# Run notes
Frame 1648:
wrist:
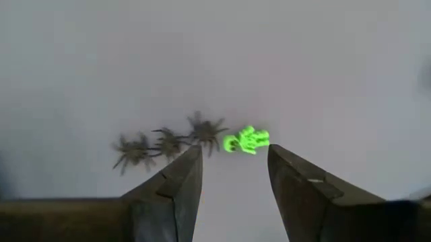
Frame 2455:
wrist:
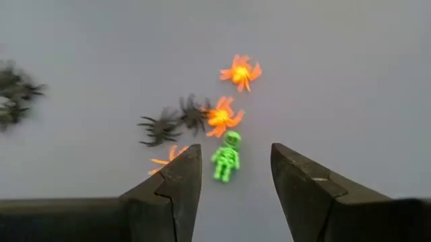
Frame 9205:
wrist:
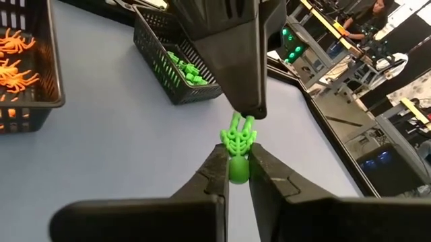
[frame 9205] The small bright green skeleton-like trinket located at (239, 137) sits 1.0 cm from the gripper's fingertips.
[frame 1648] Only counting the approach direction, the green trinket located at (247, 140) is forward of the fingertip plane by 5.3 cm.
